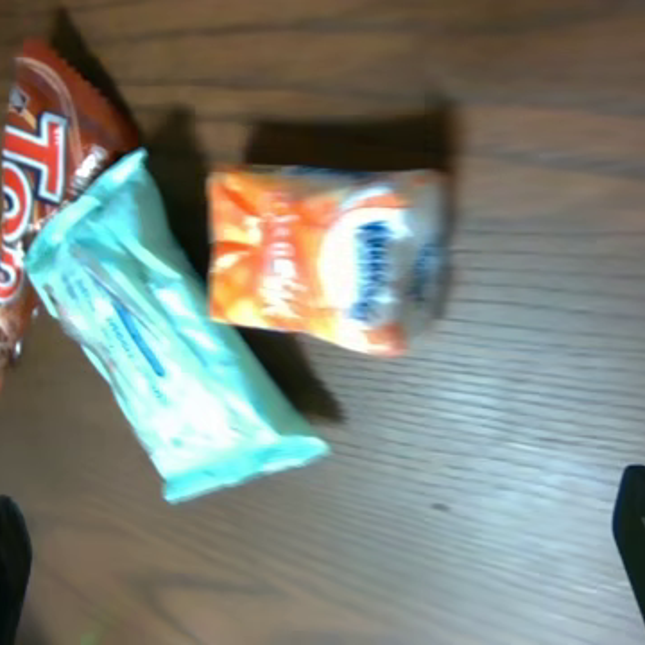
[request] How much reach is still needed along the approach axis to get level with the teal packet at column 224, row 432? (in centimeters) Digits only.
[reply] 10.7
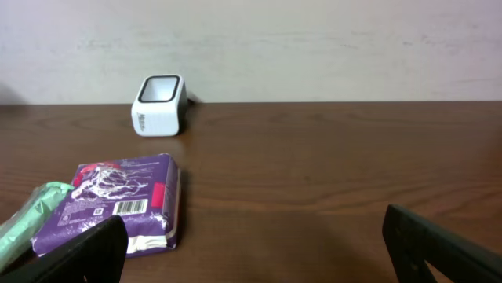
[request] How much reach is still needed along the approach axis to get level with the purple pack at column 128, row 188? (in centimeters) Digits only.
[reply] 16.0
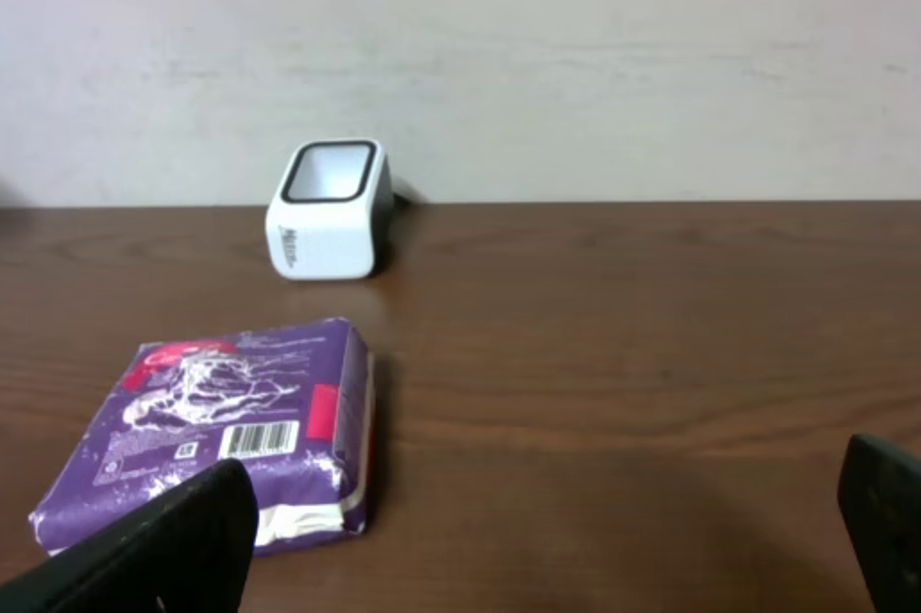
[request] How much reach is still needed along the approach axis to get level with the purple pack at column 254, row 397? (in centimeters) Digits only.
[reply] 16.0
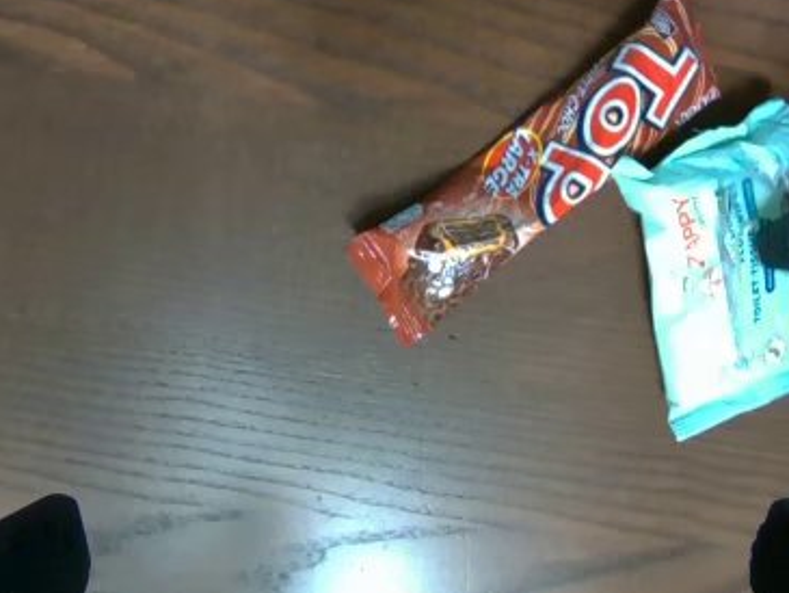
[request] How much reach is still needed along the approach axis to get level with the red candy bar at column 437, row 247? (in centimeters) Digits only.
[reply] 19.0
